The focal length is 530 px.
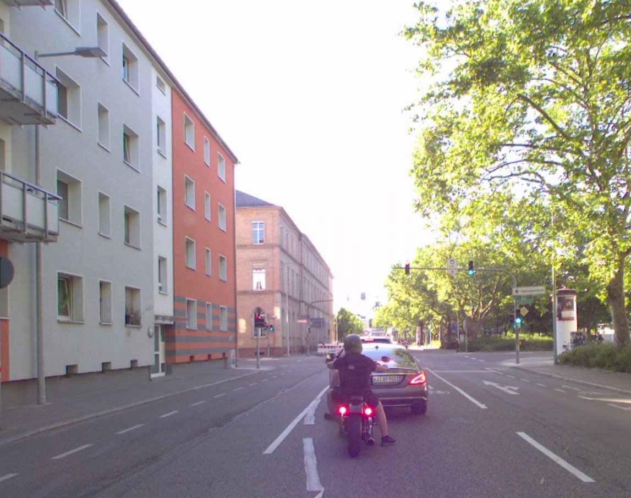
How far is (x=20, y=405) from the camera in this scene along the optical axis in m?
13.2

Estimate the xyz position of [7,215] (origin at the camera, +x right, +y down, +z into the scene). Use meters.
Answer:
(-6.13, -0.57, 11.76)

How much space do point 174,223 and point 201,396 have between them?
31.7 feet

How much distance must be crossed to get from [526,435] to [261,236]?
144 ft

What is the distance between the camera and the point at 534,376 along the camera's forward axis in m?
19.9

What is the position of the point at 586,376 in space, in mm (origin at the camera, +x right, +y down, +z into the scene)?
(9843, 4497, 17986)

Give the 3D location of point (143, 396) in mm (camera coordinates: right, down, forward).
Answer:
(-4868, 4208, 15398)

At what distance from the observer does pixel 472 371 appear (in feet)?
74.8

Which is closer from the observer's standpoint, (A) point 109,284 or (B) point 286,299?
(A) point 109,284

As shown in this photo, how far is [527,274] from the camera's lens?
48.3m

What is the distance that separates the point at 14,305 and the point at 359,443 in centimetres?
1016

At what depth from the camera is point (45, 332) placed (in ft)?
47.0

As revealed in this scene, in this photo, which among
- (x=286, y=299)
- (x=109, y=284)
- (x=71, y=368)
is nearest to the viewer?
(x=71, y=368)

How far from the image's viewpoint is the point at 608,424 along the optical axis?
8.51m

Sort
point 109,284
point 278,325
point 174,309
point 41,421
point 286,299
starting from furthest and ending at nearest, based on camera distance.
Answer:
point 286,299 → point 278,325 → point 174,309 → point 109,284 → point 41,421

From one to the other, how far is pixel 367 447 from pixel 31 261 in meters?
10.8

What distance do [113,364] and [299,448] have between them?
39.0 ft

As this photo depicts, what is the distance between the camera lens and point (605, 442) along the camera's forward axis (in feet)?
22.9

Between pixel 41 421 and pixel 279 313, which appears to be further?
pixel 279 313

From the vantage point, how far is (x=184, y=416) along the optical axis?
11.3 meters

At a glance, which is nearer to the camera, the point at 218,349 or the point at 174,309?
the point at 174,309

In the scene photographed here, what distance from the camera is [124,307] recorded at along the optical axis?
18.6 m

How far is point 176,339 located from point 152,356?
8.19 ft
